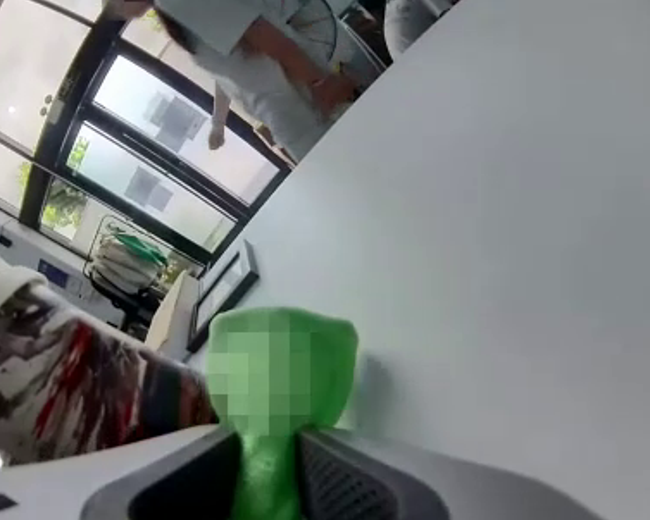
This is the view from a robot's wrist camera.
* **d_depth(pixel 254,174, pixel 485,374):** 2790 millimetres
* **pixel 68,131–pixel 254,174 distance:** 2207 millimetres
* **pixel 68,131 z-depth:** 1875 millimetres
* **pixel 495,427 range from camera:** 84 millimetres
